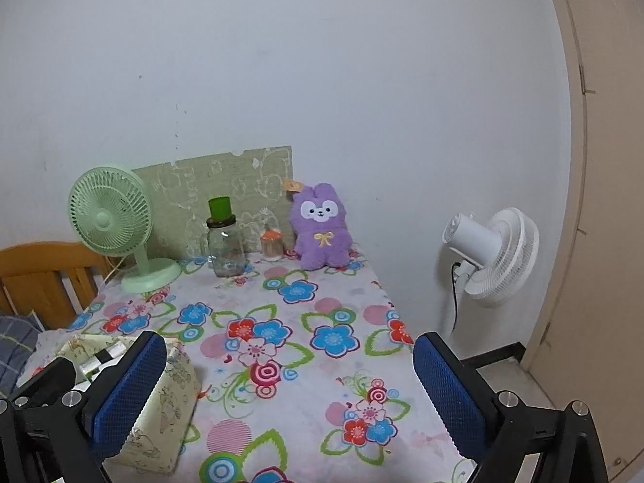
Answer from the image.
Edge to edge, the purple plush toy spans 12 centimeters.
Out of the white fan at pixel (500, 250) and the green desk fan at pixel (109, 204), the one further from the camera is the white fan.
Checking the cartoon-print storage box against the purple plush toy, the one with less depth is the cartoon-print storage box.
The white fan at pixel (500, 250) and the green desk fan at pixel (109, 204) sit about 94 centimeters from each other.
